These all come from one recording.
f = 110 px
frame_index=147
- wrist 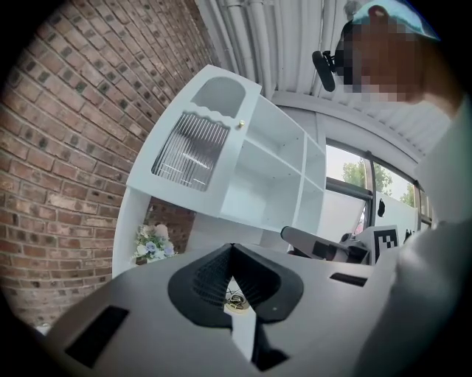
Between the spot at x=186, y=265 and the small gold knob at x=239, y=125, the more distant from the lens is the small gold knob at x=239, y=125.
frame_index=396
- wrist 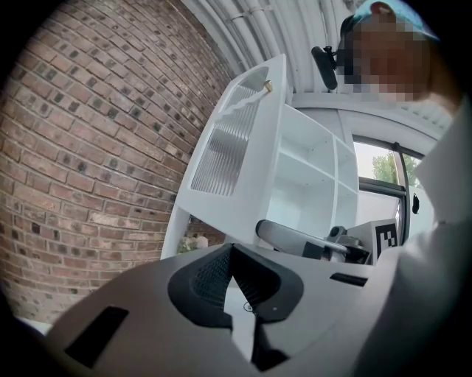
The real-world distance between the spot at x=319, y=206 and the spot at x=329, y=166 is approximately 24.5 cm.
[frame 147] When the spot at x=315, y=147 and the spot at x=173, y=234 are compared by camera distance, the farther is the spot at x=173, y=234.
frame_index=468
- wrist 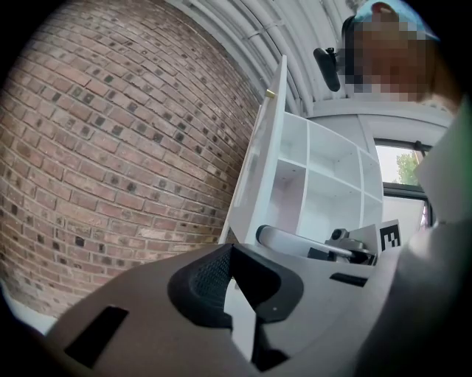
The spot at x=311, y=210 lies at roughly 63.6 cm from the camera.
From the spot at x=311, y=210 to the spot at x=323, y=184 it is 19.6 cm.
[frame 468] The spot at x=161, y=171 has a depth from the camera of 43.4 cm.
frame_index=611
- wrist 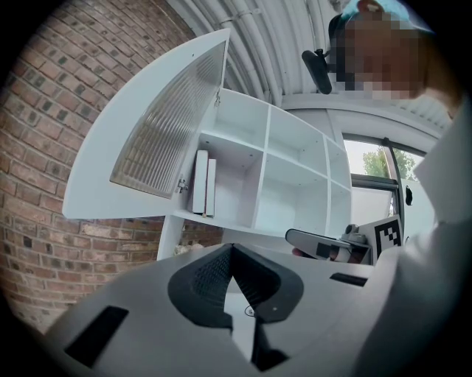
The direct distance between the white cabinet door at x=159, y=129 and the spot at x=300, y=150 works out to 88.8 cm.
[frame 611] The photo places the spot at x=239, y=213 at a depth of 56.2 cm.
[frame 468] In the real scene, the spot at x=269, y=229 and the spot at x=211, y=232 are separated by 63.6 cm, point to point.
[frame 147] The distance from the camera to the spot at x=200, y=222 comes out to 105.2 cm.
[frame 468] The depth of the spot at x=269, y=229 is 11.4 cm.
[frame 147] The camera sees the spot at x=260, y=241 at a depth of 66.8 cm.
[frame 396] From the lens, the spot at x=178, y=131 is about 52.8 cm away.
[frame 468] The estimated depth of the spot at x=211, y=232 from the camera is 67.2 cm.
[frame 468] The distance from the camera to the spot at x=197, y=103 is 50.9 cm.
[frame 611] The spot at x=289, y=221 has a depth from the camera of 66.0 cm.
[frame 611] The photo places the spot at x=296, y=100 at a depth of 108.0 cm.
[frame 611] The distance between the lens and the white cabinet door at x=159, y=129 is 16.3 cm.
